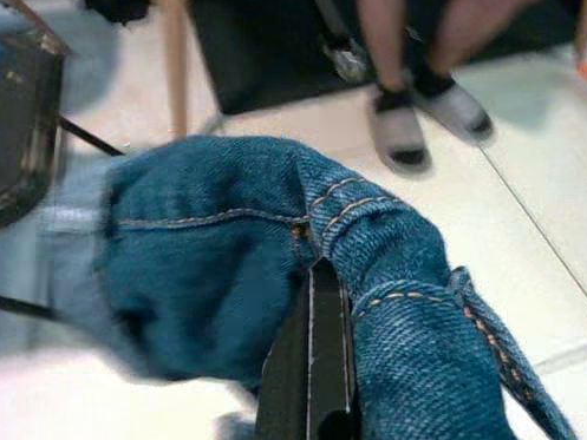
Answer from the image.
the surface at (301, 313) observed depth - 8.0 cm
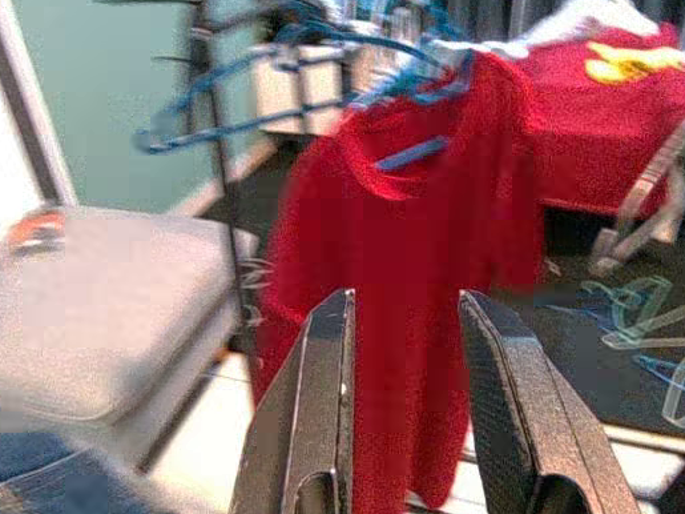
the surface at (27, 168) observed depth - 124.0 cm
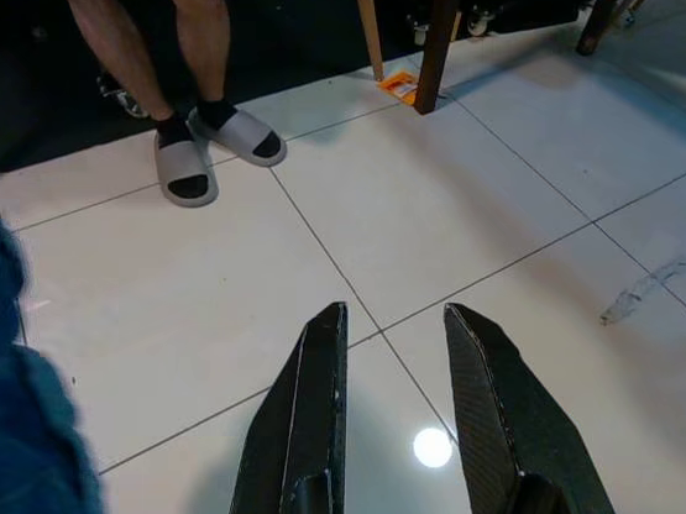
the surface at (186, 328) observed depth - 92.2 cm
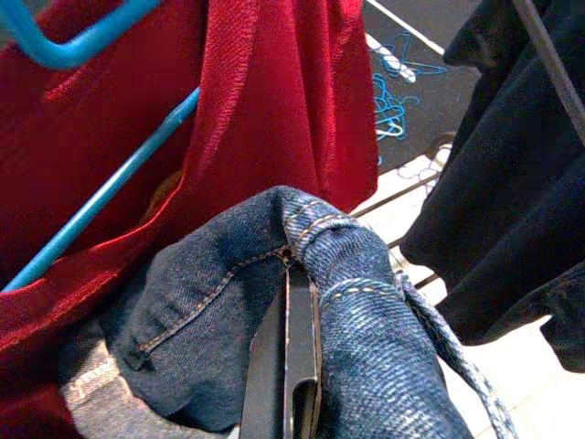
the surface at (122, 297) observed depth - 16.3 cm
